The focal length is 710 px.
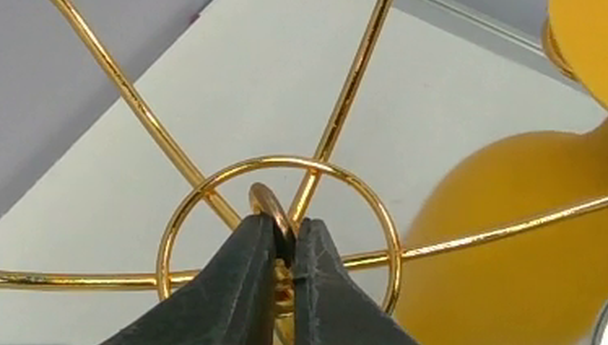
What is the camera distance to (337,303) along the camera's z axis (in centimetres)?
9.5

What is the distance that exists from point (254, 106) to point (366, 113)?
9.3 centimetres

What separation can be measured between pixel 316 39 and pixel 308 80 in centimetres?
4.7

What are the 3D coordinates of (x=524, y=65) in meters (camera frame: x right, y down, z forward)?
(0.197, -0.095, 0.624)

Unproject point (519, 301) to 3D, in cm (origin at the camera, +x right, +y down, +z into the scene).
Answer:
(7.7, 4.6, 25.3)

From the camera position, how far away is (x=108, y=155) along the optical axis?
55.4 cm

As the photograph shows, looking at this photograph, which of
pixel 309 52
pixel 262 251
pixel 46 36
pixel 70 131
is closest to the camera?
pixel 262 251

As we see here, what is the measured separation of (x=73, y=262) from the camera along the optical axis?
0.507 meters

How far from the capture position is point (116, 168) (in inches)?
21.60

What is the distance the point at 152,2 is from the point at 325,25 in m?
0.154

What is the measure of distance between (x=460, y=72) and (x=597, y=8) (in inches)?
17.24

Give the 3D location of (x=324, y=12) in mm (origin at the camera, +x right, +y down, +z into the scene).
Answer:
(19, -146, 639)

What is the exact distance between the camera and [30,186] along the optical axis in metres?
0.543

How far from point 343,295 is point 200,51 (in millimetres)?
536

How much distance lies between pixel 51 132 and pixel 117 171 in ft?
0.198

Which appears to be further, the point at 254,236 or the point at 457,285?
the point at 457,285

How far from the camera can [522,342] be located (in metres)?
0.259

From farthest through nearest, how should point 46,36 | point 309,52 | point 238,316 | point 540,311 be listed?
point 309,52 > point 46,36 > point 540,311 > point 238,316

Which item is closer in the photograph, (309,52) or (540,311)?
(540,311)

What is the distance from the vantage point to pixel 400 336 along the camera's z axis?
82 mm

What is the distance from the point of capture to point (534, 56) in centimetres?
63.4

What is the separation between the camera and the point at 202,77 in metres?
0.596

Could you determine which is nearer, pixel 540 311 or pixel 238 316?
pixel 238 316
